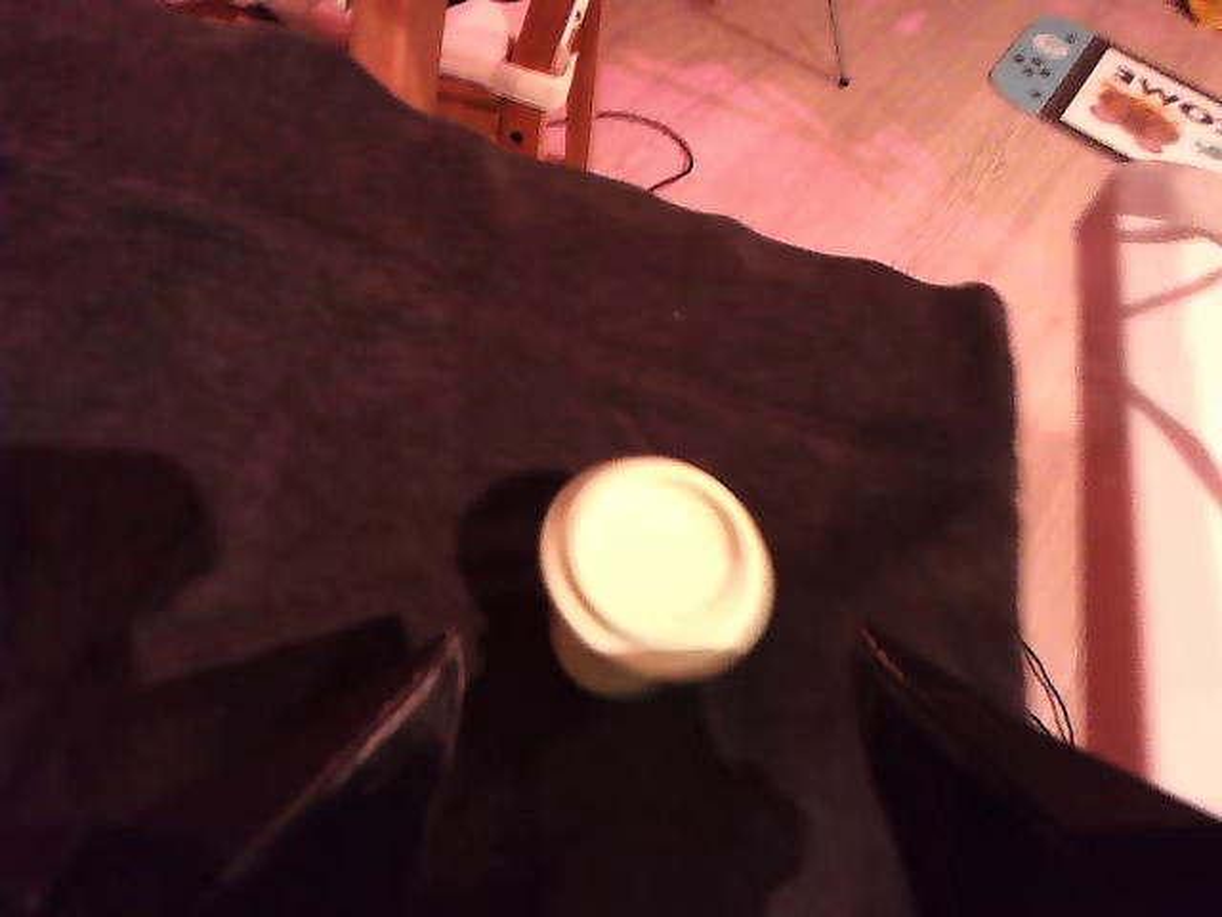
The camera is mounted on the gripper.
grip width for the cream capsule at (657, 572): 36 millimeters.
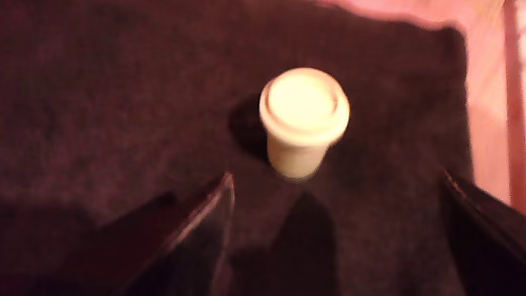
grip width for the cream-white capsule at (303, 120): 34 millimeters.
